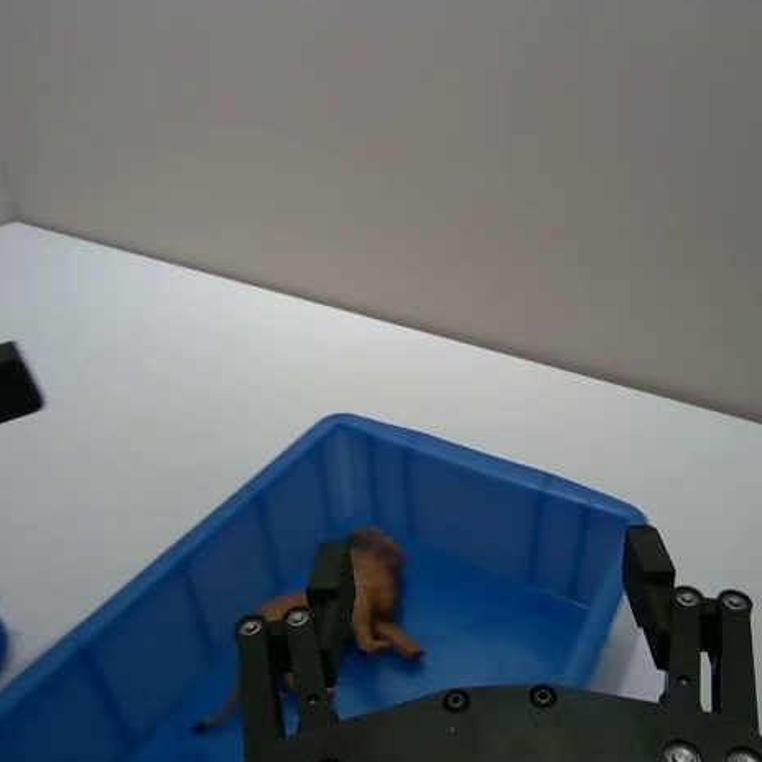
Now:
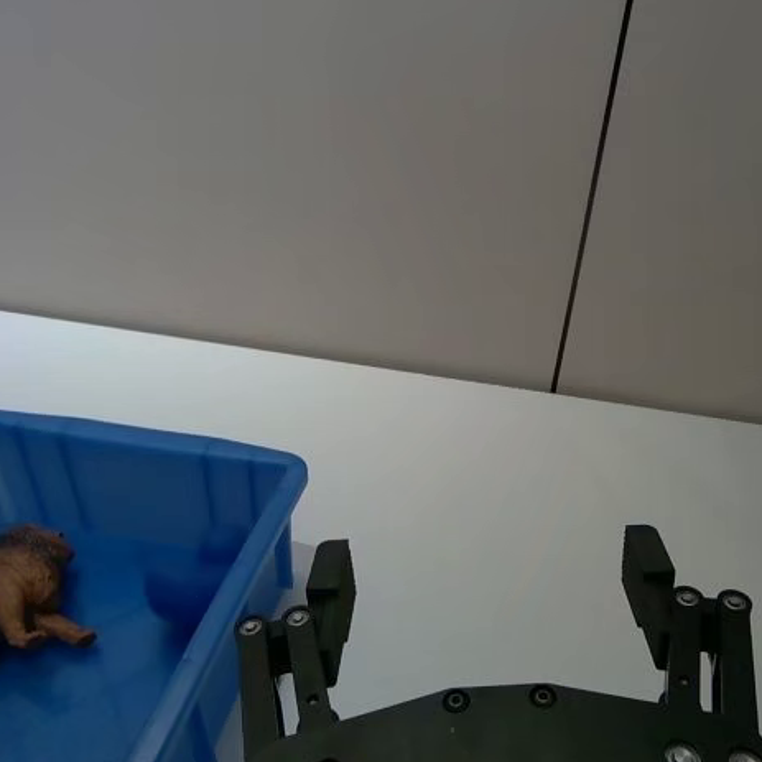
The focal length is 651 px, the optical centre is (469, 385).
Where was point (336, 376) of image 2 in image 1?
[639, 408]
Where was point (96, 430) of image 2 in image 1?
[439, 449]
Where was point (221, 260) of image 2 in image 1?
[536, 279]
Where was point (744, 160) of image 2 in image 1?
out of view
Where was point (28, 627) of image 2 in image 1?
[374, 634]
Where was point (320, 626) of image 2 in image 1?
on the gripper
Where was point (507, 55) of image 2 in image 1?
out of view
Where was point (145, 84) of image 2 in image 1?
[494, 106]
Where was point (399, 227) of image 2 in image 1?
[736, 259]
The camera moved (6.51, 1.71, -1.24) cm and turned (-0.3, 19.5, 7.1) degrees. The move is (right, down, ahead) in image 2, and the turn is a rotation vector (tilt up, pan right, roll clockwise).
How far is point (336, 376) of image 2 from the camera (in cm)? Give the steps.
Match in image 1: (639, 408)
Lens distortion: small
Corrected for the turn = (639, 408) rotated by (0.3, -19.5, -7.1) degrees = (415, 397)
Shift in x = 415 - 336 = 79 px
Pixels from centre = 415 - 469 = -54 px
Depth = (focal length × move right - pixels from centre × move ahead) / shift = (651 × 6.51 - (-54) × (-1.24)) / 79 = (4238.01 - 66.96) / 79 = 4171.05 / 79 = 52.8 cm
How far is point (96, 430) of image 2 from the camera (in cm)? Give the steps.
Match in image 1: (439, 449)
Lens distortion: small
Corrected for the turn = (439, 449) rotated by (0.3, -19.5, -7.1) degrees = (214, 468)
Shift in x = 214 - 96 = 118 px
Pixels from centre = 214 - 469 = -255 px
Depth = (focal length × move right - pixels from centre × move ahead) / shift = (651 × 6.51 - (-255) × (-1.24)) / 118 = (4238.01 - 316.2) / 118 = 3921.81 / 118 = 33.2 cm
